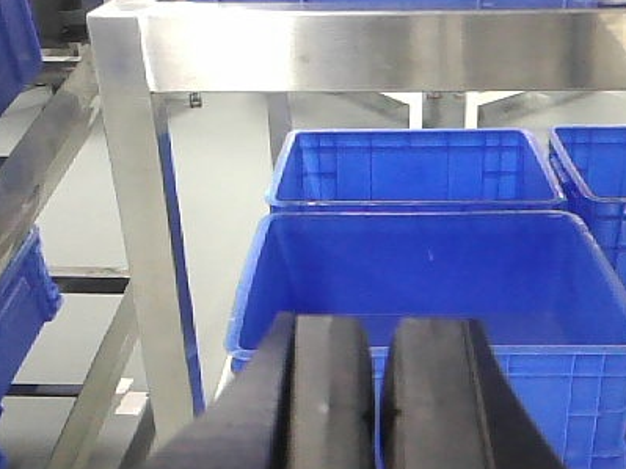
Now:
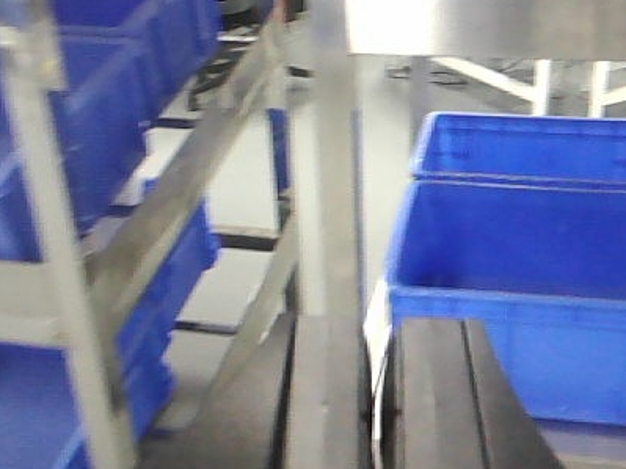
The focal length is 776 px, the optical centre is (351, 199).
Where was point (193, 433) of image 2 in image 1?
on the gripper
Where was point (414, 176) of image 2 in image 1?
[271, 207]
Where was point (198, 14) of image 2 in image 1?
[11, 35]
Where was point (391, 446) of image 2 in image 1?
on the gripper
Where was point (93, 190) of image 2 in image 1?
out of view
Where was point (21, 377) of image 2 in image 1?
out of view
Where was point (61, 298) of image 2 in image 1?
out of view
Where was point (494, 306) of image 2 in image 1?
hidden
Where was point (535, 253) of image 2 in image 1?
[405, 283]
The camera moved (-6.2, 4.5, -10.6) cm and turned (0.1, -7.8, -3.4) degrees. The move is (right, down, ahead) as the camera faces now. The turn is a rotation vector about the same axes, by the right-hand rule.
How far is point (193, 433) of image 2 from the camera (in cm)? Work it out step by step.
In image 1: it moves with the camera, so can't triangulate
Depth ≈ 8.2 cm
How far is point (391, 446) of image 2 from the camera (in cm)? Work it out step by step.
In image 1: it moves with the camera, so can't triangulate
Depth ≈ 8.6 cm
